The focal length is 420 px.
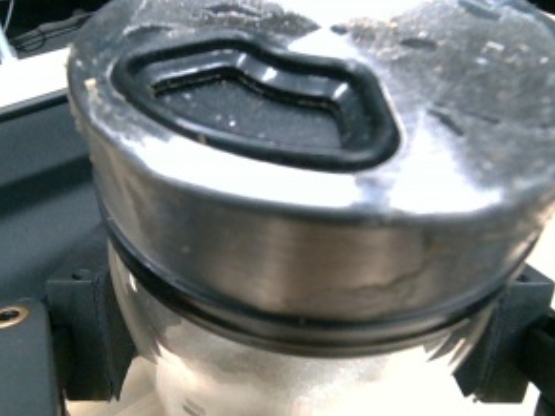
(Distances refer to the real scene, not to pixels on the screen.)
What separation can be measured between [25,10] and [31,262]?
209.1cm

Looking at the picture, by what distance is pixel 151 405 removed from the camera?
0.518 feet

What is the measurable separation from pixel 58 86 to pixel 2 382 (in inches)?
13.01

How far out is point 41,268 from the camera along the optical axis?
18.9cm

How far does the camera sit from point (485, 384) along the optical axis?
0.264ft

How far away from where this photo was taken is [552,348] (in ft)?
0.24

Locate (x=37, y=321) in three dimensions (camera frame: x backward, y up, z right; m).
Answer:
(-0.064, -0.019, -0.039)

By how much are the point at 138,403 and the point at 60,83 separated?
0.28 meters

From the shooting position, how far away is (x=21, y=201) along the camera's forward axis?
0.21m

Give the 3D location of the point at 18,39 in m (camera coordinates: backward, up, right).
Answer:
(-1.819, 0.780, -1.197)

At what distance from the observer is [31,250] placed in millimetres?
195

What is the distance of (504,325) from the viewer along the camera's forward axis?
0.08 meters

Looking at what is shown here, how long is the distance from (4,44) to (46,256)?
6.222 ft

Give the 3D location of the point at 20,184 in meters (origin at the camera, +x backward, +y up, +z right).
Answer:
(-0.224, 0.014, -0.146)

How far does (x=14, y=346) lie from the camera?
5.9 cm

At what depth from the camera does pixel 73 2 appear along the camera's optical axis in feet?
6.33
